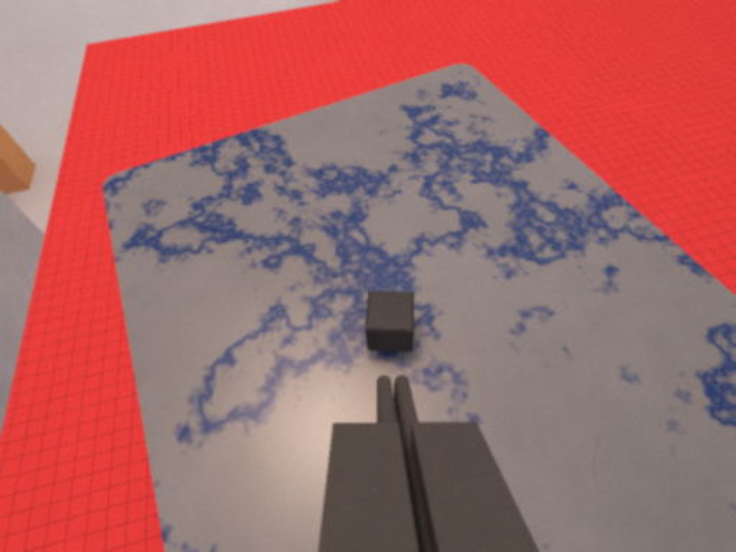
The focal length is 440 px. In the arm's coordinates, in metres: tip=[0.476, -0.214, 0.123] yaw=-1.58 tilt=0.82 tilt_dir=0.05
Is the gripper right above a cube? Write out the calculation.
Cube: pixel (390, 321)
Where the gripper would land, going straight down: (393, 487)
Gap right in the picture ≈ 0.002 m
Gap up in the picture ≈ 0.093 m
Picture right, in the arm's axes = (cos(yaw), sin(yaw)) = (cos(-1.58), sin(-1.58)) = (-0.009, -1.000)
Picture up, in the arm's axes = (-sin(yaw), cos(yaw)) = (1.000, -0.009)
Move = gap right × picture right + gap up × picture up = 0.002 × (-0.009, -1.000) + 0.093 × (1.000, -0.009) = (0.093, -0.003) m
New position = tip + move = (0.476, -0.214) + (0.093, -0.003) = (0.569, -0.217) m
Length of the move = √(0.093² + (-0.003)²) = 0.093 m
Lined up (within 0.02 m)? 0.093 ≥ 0.02, so no
